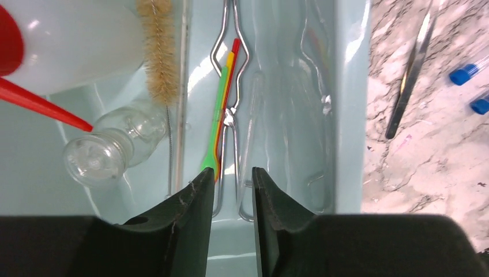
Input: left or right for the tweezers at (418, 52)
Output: Right.
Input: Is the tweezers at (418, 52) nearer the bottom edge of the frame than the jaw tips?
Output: No.
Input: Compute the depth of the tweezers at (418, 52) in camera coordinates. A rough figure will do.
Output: 22 cm.
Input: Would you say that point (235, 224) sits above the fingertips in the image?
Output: No.
